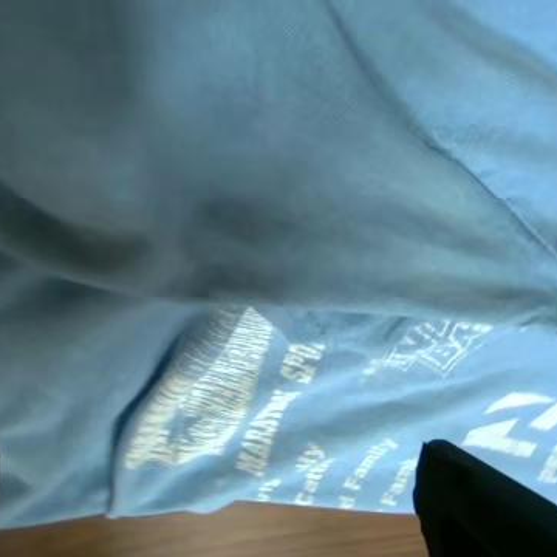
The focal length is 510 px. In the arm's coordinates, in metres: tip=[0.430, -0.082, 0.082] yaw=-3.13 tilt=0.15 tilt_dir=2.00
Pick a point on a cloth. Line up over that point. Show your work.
Cloth: pixel (234, 242)
Where the gripper would land: (192, 236)
Offset right in the picture ≈ 0.014 m
Offset up in the picture ≈ -0.002 m
Picture right, in the arm's axes = (cos(yaw), sin(yaw)) = (cos(-3.13), sin(-3.13)) = (-1.000, -0.012)
Picture up, in the arm's axes = (-sin(yaw), cos(yaw)) = (0.012, -1.000)
Move = offset right × picture right + offset up × picture up = 0.014 × (-1.000, -0.012) + (-0.002) × (0.012, -1.000) = (-0.014, 0.002) m
Target = tip + move = (0.430, -0.082) + (-0.014, 0.002) = (0.416, -0.080) m
Length of the move = √((-0.014)² + 0.002²) = 0.014 m
Lined up before moving (within 0.02 m)? 0.014 < 0.02, so yes
